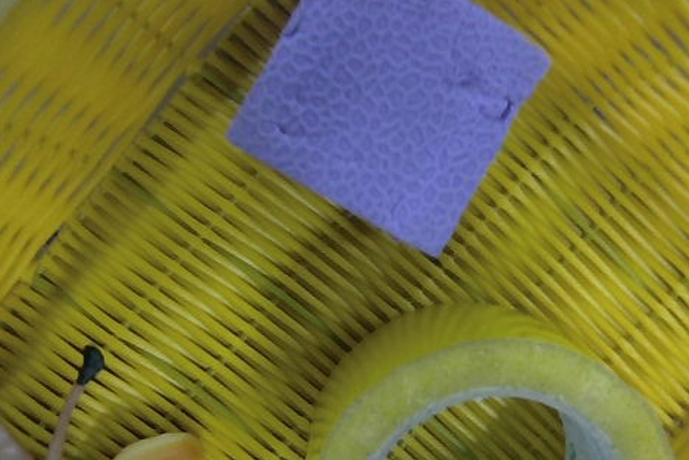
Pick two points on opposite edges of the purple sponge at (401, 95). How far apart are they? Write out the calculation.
Real size: about 6.0 cm
Edge pixels: (285, 28), (497, 151)
Apparent size = sqrt((497 - 285)^2 + (151 - 28)^2) = 245 px
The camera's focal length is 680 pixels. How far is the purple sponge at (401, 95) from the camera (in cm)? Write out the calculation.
Distance = focal length * real size / apparent size = 680 * 6.0 / 245 = 16.7 cm
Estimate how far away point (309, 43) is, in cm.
16.2
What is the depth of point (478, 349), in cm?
19.2
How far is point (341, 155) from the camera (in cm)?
16.7
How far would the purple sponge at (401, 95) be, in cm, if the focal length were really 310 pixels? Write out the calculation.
Distance = focal length * real size / apparent size = 310 * 6.0 / 245 = 7.6 cm
